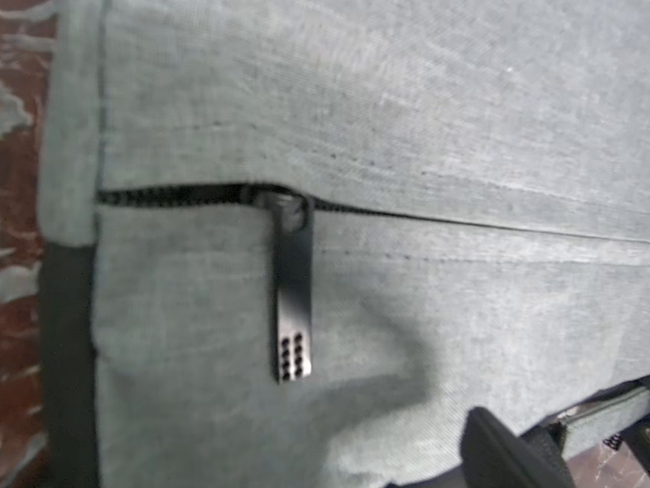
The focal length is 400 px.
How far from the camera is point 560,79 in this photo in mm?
106

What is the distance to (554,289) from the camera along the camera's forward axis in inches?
5.06

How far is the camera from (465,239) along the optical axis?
0.343 ft

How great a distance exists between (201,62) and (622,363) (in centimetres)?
20.0

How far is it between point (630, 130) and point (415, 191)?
87 millimetres

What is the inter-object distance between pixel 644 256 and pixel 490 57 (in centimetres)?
11.7

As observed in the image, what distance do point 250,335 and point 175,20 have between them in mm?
63

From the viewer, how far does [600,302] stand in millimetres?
150

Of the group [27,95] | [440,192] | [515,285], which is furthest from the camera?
[515,285]

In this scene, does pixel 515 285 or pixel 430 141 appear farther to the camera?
pixel 515 285

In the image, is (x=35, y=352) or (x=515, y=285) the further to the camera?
(x=515, y=285)

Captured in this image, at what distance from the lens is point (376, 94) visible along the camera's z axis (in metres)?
0.080

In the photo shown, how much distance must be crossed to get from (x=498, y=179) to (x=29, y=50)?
0.108m

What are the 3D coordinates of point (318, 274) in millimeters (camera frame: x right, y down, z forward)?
(-2, 6, 95)

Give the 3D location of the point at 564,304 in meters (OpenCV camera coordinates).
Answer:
(0.073, 0.016, 0.134)

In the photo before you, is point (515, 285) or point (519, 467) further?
point (515, 285)

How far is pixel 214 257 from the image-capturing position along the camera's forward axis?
0.273 feet

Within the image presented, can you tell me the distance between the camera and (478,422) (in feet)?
0.309

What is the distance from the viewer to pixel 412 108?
0.085 metres

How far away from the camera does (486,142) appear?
9.9cm

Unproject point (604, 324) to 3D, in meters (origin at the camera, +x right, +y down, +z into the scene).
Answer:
(0.098, 0.025, 0.158)

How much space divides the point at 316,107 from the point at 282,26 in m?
0.015

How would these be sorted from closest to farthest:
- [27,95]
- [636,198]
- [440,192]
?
[27,95] → [440,192] → [636,198]
